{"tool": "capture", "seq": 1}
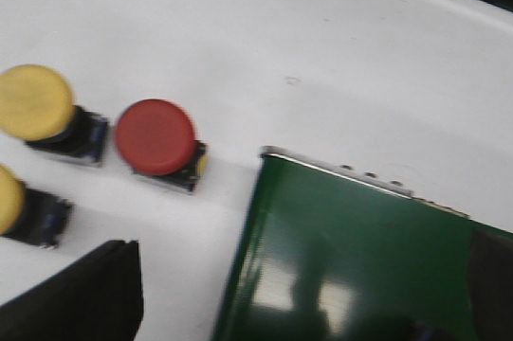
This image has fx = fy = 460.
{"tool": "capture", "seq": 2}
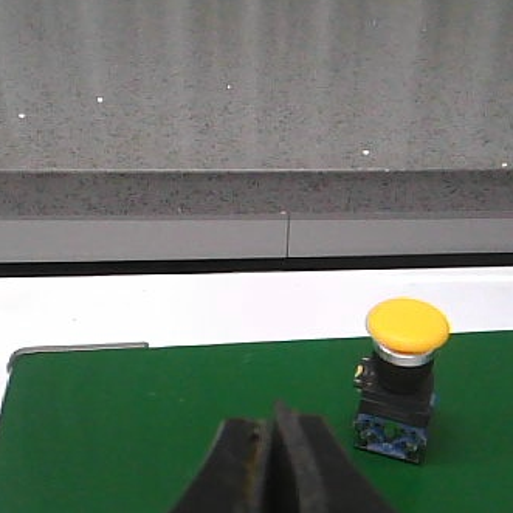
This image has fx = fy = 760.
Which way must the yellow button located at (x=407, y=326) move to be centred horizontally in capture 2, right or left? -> Left.
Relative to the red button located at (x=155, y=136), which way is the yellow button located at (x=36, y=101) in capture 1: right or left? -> Left.
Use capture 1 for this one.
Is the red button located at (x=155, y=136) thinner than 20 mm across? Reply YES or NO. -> NO.
